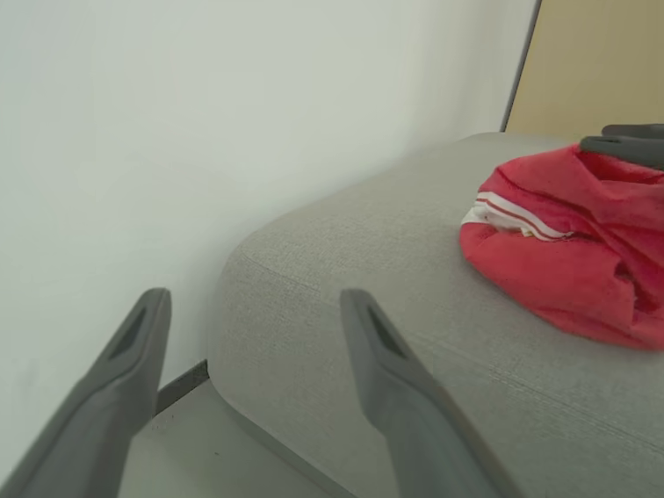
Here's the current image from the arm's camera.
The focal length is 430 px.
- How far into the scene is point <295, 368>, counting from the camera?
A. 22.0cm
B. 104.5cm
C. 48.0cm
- C.
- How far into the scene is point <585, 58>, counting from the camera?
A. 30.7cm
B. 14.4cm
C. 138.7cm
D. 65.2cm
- C.
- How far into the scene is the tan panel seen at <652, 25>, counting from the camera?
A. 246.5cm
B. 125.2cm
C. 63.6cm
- B.
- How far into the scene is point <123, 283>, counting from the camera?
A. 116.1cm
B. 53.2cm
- B.
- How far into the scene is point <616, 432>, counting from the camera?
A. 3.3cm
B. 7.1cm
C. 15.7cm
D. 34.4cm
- D.
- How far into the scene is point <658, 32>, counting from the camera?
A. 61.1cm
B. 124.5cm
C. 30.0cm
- B.
